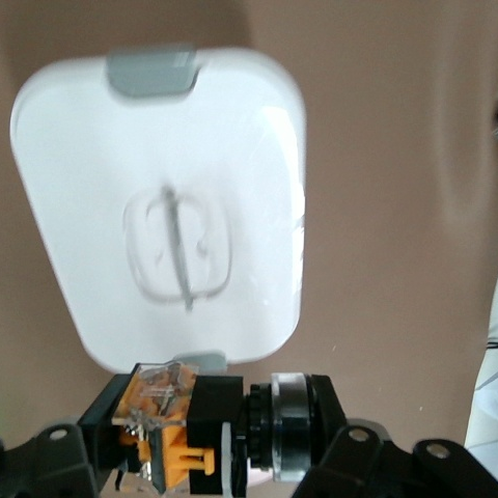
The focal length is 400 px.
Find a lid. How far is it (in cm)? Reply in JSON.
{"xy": [161, 156], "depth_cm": 32.9}
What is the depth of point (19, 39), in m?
0.404
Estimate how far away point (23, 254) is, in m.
0.524
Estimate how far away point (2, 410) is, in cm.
66.5
